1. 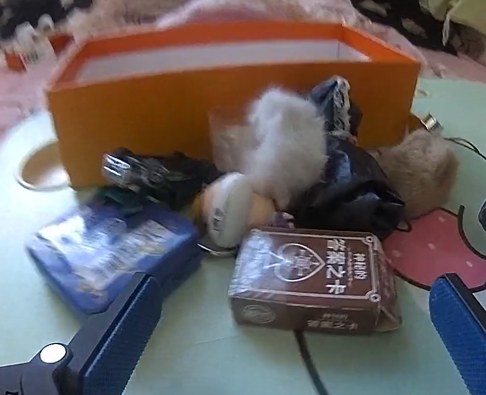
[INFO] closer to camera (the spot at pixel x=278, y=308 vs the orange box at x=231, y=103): the spot at pixel x=278, y=308
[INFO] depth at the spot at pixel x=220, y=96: 0.25 meters
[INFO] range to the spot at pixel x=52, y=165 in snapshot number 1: 0.29 meters
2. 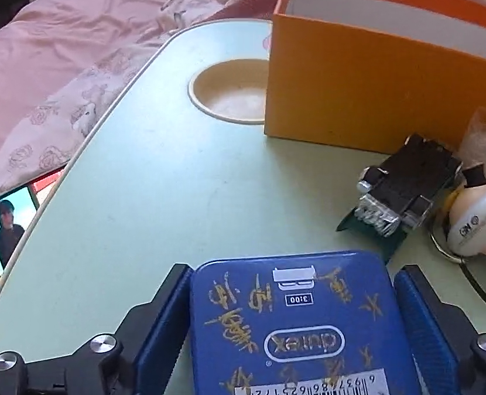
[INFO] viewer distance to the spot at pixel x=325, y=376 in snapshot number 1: 0.16 meters
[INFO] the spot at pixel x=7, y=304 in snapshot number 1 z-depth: 0.18 meters
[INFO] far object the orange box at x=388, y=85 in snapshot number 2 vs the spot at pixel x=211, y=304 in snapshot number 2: the orange box at x=388, y=85 in snapshot number 2
